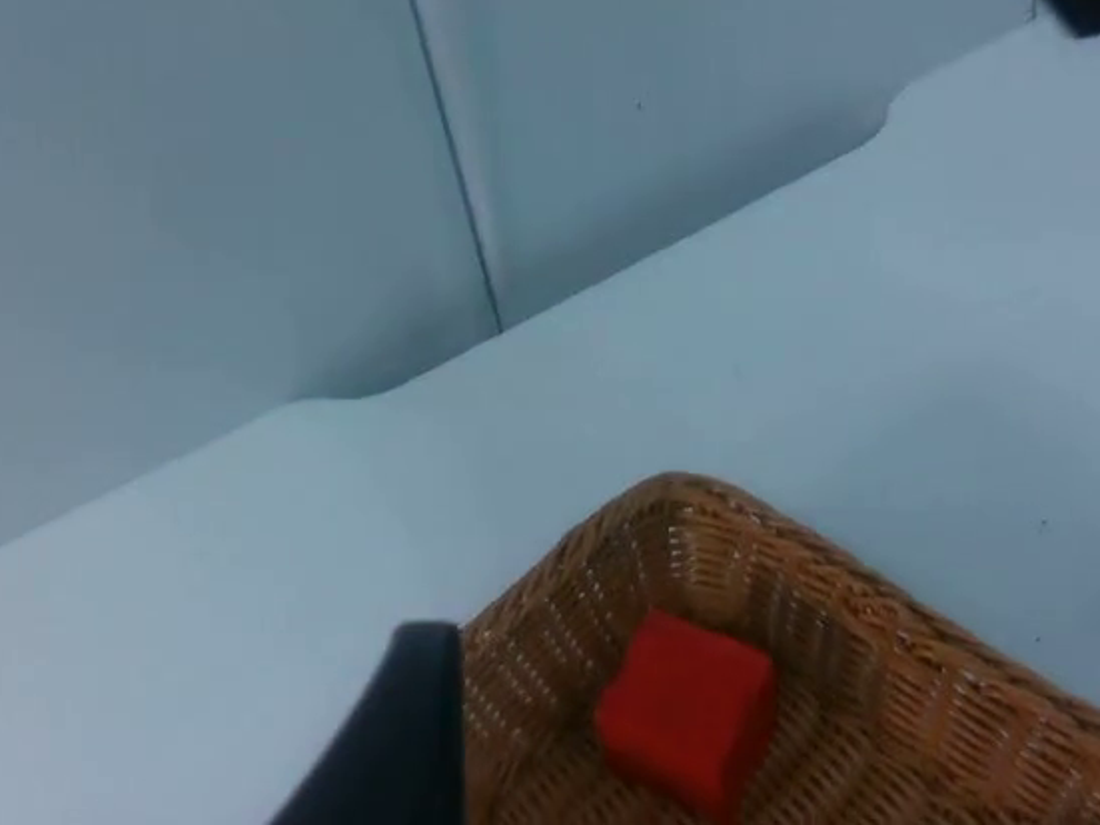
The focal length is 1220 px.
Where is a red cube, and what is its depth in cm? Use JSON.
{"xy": [683, 708], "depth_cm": 44.4}
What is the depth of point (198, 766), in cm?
53.8
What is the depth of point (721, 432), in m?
0.613
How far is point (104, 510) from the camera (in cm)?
66.1
